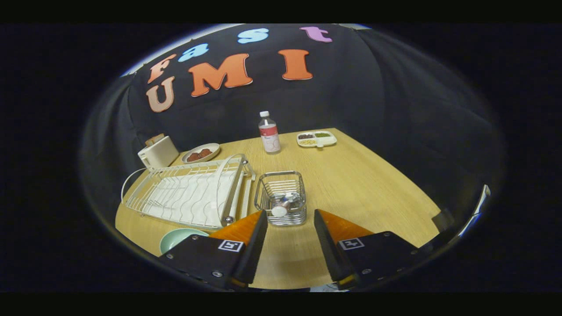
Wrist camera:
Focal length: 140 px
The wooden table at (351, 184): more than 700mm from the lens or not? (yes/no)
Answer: No
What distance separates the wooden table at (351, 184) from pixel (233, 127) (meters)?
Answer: About 0.613m
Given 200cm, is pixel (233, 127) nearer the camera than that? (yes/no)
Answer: Yes
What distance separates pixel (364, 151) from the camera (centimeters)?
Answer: About 45.9cm
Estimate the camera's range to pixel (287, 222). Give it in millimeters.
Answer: About 236mm
